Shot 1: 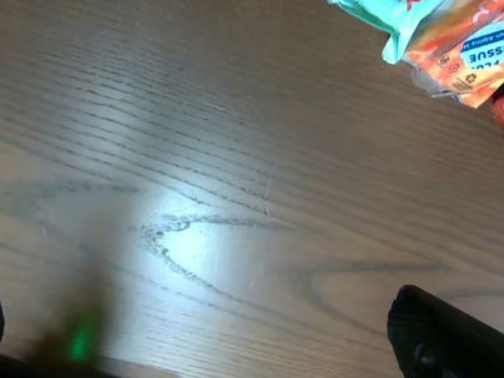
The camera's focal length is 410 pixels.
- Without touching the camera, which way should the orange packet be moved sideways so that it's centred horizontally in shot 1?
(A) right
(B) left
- B
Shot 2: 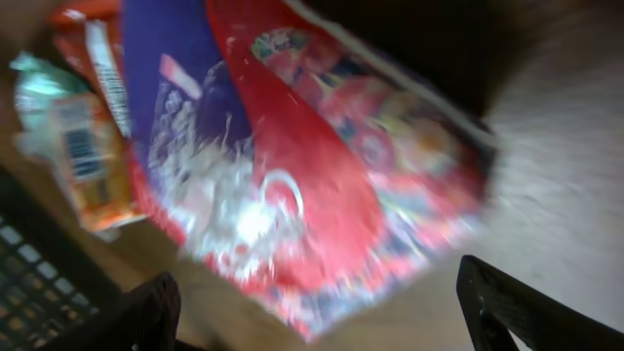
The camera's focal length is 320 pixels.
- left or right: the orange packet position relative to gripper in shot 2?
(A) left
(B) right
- A
